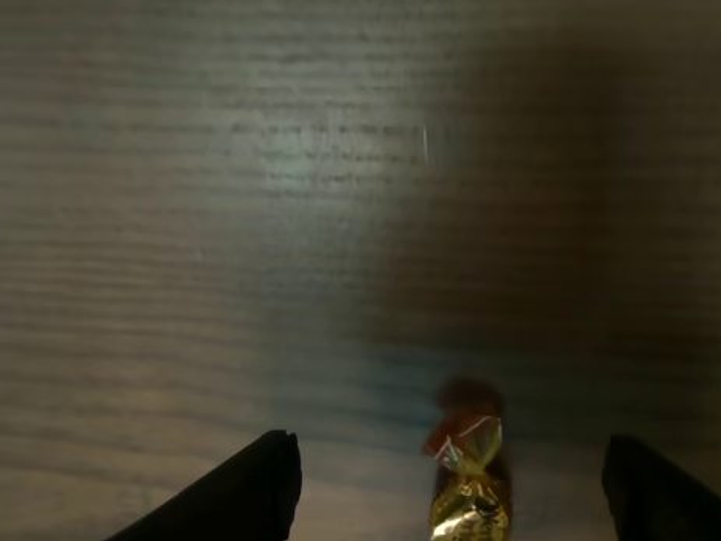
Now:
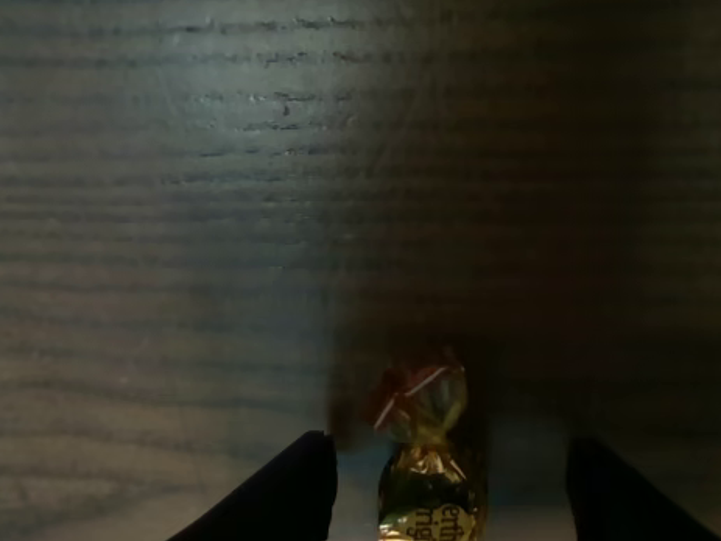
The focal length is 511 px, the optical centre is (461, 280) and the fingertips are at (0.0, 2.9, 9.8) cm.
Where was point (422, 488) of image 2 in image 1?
[467, 507]
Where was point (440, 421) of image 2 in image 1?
[482, 457]
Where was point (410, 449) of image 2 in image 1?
[457, 477]
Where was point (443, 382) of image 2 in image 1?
[485, 428]
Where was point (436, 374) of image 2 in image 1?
[481, 422]
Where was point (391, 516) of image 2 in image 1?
[441, 528]
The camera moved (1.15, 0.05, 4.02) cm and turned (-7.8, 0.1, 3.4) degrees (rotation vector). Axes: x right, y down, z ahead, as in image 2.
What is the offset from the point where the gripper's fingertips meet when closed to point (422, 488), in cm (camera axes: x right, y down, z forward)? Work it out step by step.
In image 1: (467, 507)
Lens distortion: small
With the camera's turn undone = (467, 507) rotated by (7.8, -0.1, -3.4) degrees = (477, 427)
Parallax in y = 427 − 488 = -61 px
Pixels from centre = 427 − 280 = 147 px
Depth = (focal length × move down − pixels from centre × move ahead) ÷ parallax = (511 × 0.05 − 147 × 4.02) ÷ (-61) = (25.55 − 590.94) ÷ (-61) = -565.39 ÷ (-61) = 9.3 cm
Right of the camera = (x − centre x) × depth ÷ focal length = (422 − 461) × 9.3 ÷ 511 = -0.7 cm
Down from the camera = (y − centre y) × depth ÷ focal length = (488 − 280) × 9.3 ÷ 511 = 3.8 cm
Offset = (right, down, depth) − fingertips = (-0.7, 3.8, 9.3) − (0.0, 2.9, 9.8) = (-0.7, 0.9, -0.5) cm
Would closing now pinch that exact spot? yes
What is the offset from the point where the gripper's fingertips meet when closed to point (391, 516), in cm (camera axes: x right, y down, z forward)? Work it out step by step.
In image 1: (441, 528)
Lens distortion: small
With the camera's turn undone = (441, 528) rotated by (7.8, -0.1, -3.4) degrees = (453, 448)
Parallax in y = 448 − 516 = -68 px
Pixels from centre = 448 − 280 = 168 px
Depth = (focal length × move down − pixels from centre × move ahead) ÷ parallax = (511 × 0.05 − 168 × 4.02) ÷ (-68) = (25.55 − 675.36) ÷ (-68) = -649.81 ÷ (-68) = 9.6 cm
Right of the camera = (x − centre x) × depth ÷ focal length = (391 − 461) × 9.6 ÷ 511 = -1.3 cm
Down from the camera = (y − centre y) × depth ÷ focal length = (516 − 280) × 9.6 ÷ 511 = 4.4 cm
Offset = (right, down, depth) − fingertips = (-1.3, 4.4, 9.6) − (0.0, 2.9, 9.8) = (-1.3, 1.5, -0.2) cm
Would closing now pinch that exact spot? maybe
